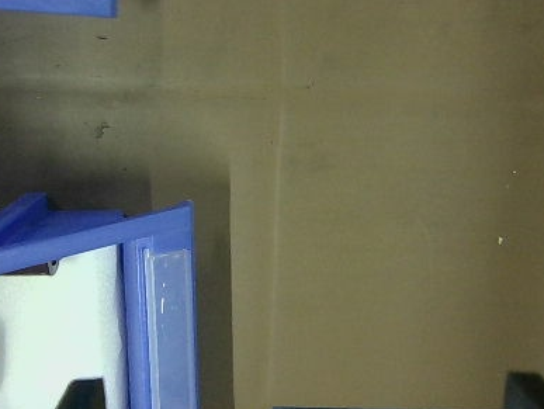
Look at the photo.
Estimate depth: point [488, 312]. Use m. roughly 0.480 m
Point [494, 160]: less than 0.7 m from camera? yes
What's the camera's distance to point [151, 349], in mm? roughly 397 mm
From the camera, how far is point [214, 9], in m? roughly 0.417 m
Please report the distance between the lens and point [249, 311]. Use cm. roughly 47.2 cm
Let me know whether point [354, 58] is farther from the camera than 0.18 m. yes
